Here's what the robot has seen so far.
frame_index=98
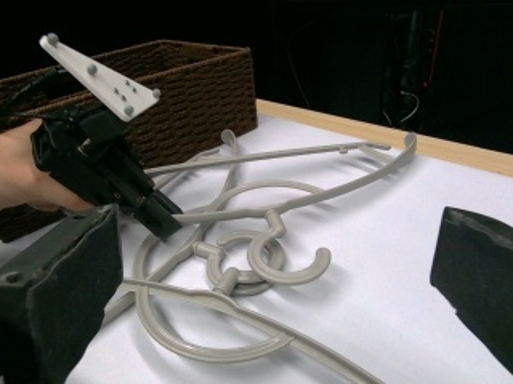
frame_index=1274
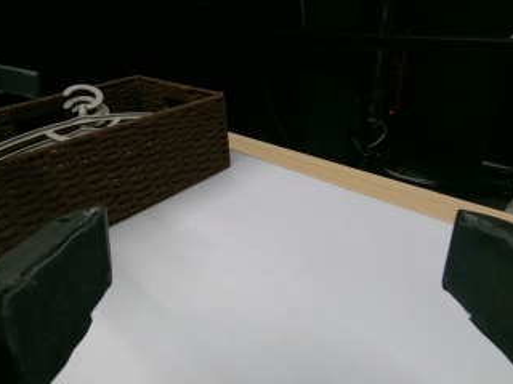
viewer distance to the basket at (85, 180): 40 cm
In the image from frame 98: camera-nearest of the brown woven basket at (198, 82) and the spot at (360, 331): the spot at (360, 331)
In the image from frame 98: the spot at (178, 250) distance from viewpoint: 31 cm
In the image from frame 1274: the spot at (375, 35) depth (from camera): 111 cm
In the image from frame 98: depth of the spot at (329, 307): 26 cm
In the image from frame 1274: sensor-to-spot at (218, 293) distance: 34 cm
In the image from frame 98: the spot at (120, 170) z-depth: 30 cm
